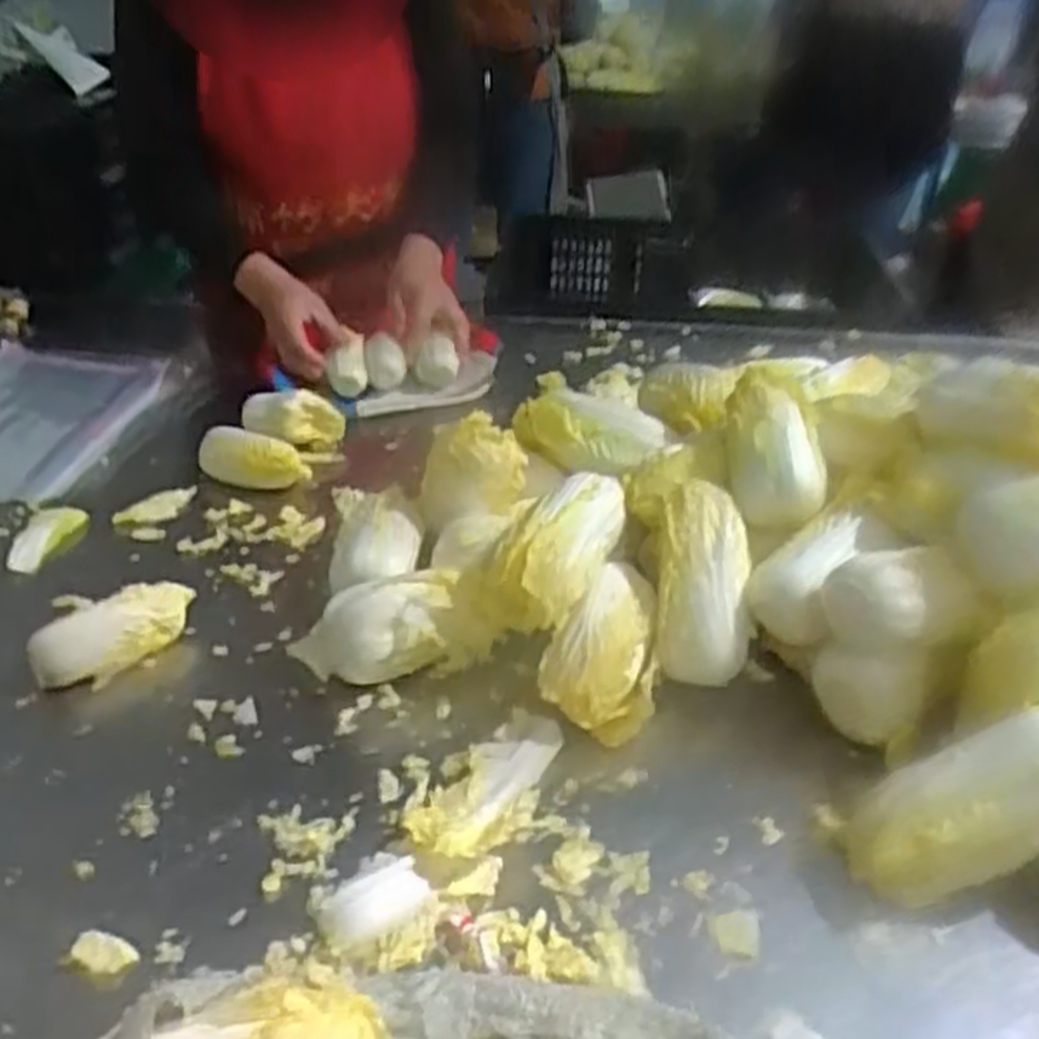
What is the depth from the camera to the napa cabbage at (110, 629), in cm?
79.8
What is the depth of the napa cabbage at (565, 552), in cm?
78.5
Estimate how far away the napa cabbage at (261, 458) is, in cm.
102.7
